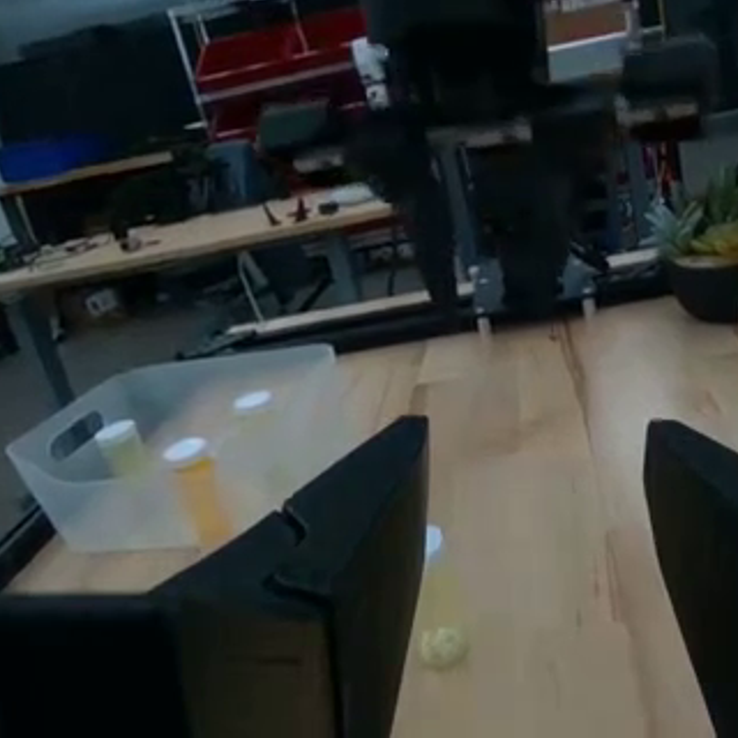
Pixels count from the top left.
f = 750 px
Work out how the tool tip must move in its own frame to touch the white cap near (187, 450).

left: 19.5cm, down: 17.4cm, forward: 31.3cm

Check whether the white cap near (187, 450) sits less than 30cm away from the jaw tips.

no

